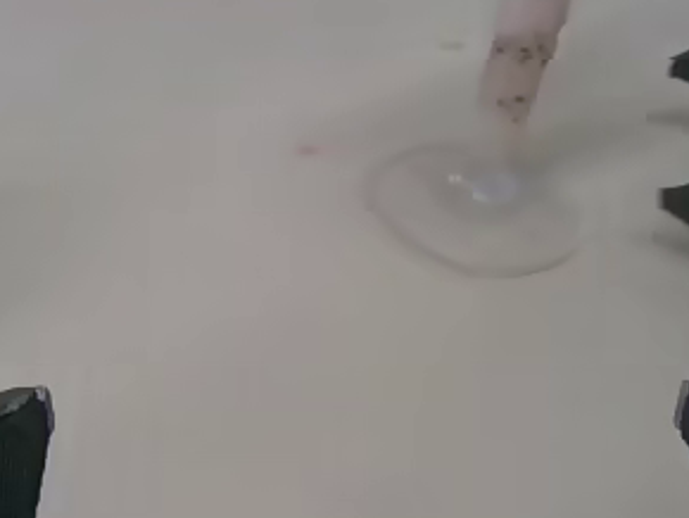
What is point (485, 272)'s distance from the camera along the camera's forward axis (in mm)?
275

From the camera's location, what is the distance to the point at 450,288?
26.8cm

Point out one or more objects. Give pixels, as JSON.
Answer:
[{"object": "glass stem", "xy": [526, 15]}]

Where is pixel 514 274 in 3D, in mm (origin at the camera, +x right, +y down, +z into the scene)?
(49, 5, 276)

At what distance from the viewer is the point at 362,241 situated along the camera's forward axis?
0.922ft

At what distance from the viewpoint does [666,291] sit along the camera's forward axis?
0.909ft

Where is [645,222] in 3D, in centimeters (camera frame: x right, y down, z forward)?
(9.4, -1.1, 30.1)

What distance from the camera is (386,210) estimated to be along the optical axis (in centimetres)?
29.3

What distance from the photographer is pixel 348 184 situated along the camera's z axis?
0.303 metres

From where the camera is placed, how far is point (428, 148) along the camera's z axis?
0.322m

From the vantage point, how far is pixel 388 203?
29.6cm
